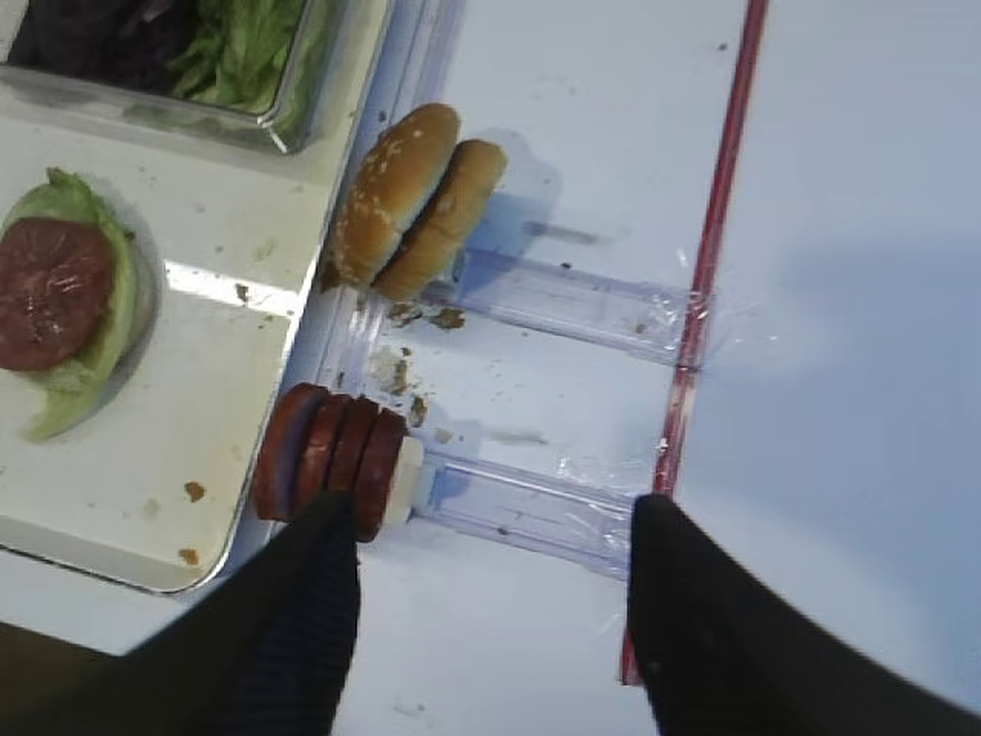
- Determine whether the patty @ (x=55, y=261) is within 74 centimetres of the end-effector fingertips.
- Yes
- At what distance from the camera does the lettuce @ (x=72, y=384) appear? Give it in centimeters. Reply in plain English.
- The lettuce @ (x=72, y=384) appears at a camera distance of 36.6 centimetres.
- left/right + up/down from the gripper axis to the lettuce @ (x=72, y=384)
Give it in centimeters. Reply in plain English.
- In gripper coordinates, pointing the fingers straight at the lettuce @ (x=72, y=384) calls for a shift of 20.3 centimetres to the left and 8.4 centimetres down.
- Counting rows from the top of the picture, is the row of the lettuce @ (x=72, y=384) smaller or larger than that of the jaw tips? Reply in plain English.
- The row number is smaller for the lettuce @ (x=72, y=384).
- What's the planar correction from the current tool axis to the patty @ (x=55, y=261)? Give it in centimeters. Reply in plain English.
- The in-plane displacement from the gripper axis to the patty @ (x=55, y=261) amounts to 21.6 centimetres to the left and 3.1 centimetres down.
